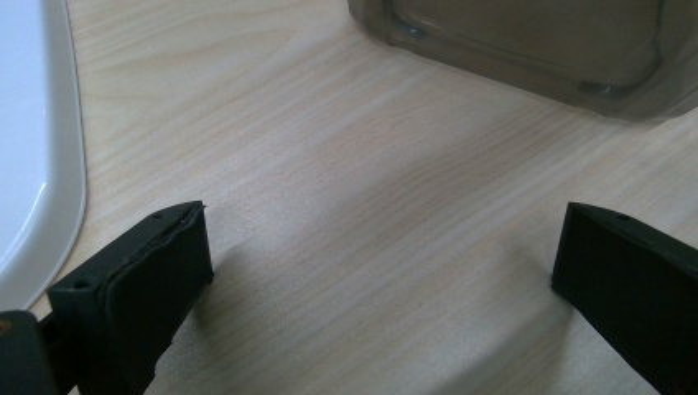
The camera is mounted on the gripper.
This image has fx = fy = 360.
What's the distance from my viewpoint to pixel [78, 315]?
About 5.5cm
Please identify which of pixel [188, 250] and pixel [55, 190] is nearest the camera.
Pixel [188, 250]
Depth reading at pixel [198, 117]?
About 12.3cm
